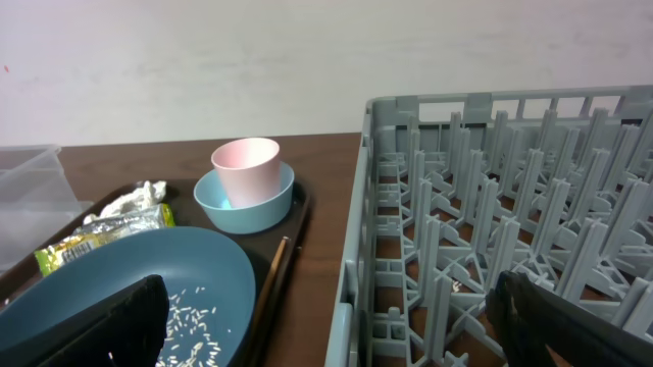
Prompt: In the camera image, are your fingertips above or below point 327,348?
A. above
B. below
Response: A. above

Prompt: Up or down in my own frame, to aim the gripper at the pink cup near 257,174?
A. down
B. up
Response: A. down

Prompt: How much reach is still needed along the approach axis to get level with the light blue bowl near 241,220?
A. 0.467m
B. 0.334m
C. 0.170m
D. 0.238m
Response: D. 0.238m

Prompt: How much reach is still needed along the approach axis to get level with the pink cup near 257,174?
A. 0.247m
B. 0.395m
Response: A. 0.247m

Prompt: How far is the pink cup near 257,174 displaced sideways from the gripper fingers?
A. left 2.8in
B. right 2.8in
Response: A. left 2.8in

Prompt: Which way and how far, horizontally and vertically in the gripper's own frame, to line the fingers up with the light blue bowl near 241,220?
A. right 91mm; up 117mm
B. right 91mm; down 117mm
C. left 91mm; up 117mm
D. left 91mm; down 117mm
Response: D. left 91mm; down 117mm

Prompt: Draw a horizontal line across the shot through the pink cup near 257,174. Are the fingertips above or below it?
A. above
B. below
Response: B. below

